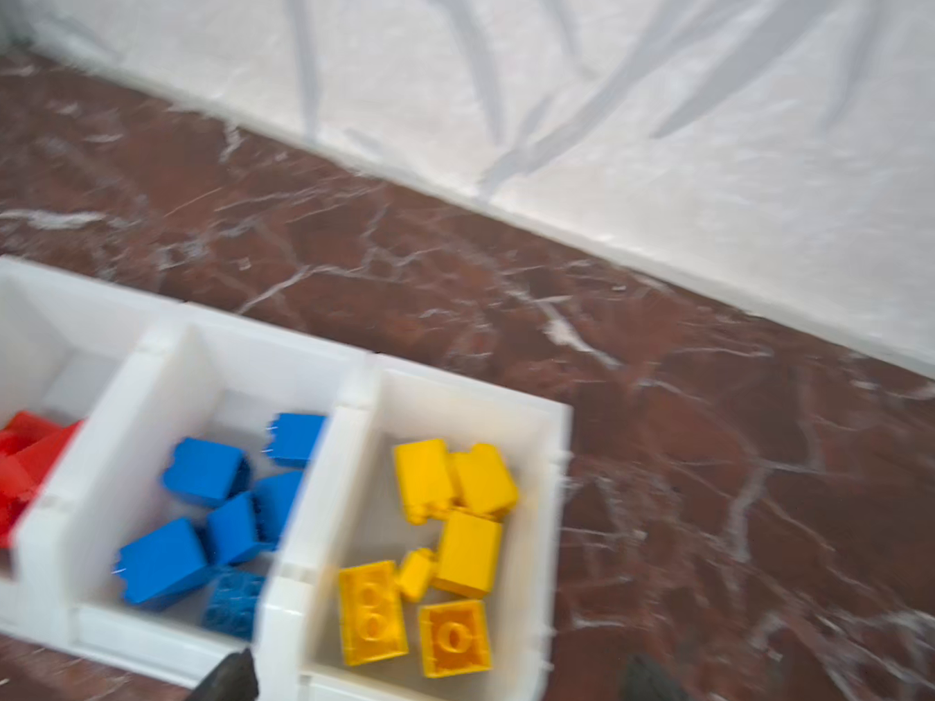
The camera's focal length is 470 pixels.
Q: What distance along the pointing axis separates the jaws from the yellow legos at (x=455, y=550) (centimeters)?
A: 14.8
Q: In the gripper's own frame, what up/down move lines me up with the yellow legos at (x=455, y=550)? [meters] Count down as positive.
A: 0.107
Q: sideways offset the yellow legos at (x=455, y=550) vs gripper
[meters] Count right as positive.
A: 0.015
